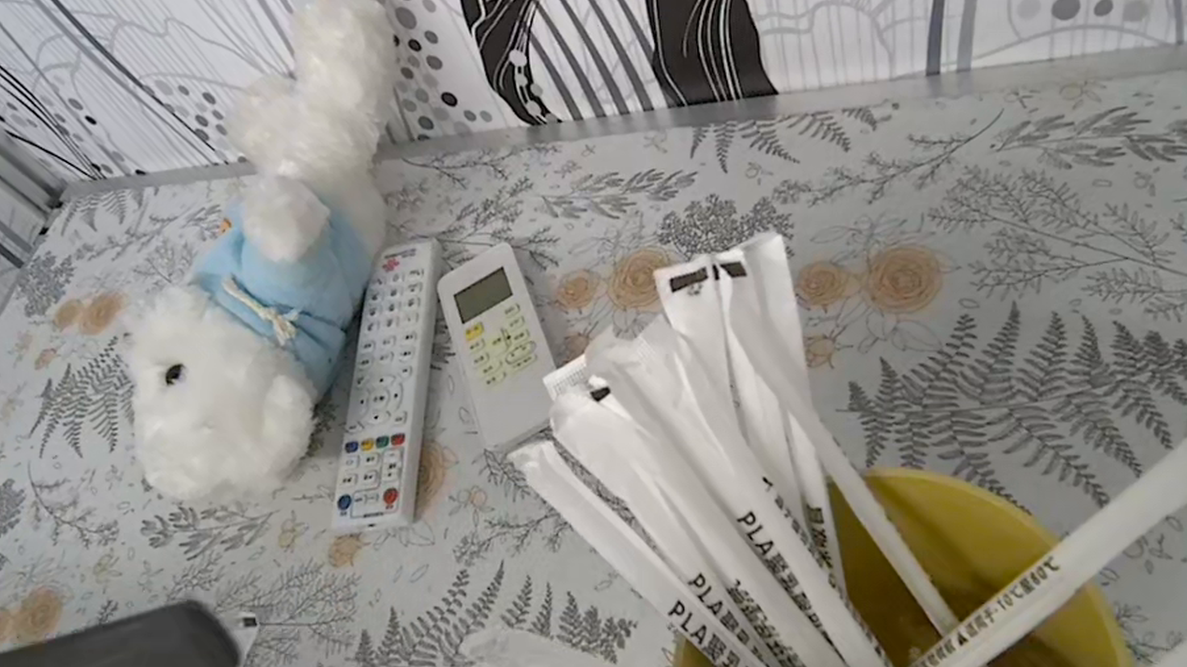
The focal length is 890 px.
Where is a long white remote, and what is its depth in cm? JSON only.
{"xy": [395, 340], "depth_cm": 54.6}
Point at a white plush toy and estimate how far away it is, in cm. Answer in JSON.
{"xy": [237, 340], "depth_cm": 49.9}
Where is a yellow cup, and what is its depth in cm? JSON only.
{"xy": [974, 537], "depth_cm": 25.4}
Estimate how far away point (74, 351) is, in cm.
70.2
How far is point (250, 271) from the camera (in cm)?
50.0
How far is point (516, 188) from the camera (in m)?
0.60
